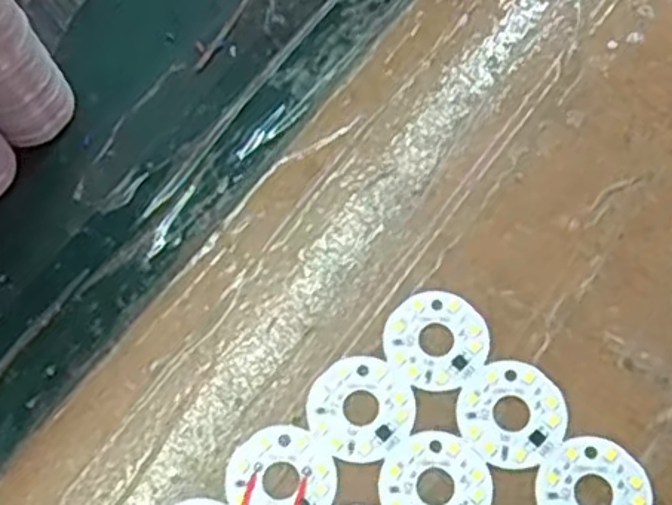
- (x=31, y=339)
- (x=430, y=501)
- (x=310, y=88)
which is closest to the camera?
(x=430, y=501)

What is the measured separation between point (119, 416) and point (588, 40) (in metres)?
0.204

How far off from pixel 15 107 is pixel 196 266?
0.084m

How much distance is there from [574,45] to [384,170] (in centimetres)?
8.4

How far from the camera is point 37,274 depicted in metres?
0.289

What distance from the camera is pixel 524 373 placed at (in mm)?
258

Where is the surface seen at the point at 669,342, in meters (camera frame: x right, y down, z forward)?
(0.100, 0.027, 0.261)

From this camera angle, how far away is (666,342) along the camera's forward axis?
261 millimetres

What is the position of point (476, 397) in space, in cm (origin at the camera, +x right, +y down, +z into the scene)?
(4.1, 4.2, 25.6)

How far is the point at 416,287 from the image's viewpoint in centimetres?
27.3

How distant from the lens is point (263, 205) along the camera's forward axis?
289mm

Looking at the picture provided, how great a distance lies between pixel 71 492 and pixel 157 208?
95mm

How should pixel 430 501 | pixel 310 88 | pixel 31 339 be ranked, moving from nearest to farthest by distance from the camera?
pixel 430 501 < pixel 31 339 < pixel 310 88

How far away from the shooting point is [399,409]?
0.256 m

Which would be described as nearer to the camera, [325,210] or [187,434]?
[187,434]

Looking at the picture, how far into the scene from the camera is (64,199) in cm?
30.0

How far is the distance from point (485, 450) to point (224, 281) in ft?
0.314

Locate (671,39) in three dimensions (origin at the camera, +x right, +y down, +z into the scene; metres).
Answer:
(0.119, -0.075, 0.310)

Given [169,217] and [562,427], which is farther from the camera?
[169,217]

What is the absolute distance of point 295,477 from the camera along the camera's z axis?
0.249m

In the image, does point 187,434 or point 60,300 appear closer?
point 187,434

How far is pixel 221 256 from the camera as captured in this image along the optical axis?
283 mm

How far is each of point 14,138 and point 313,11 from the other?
118 mm
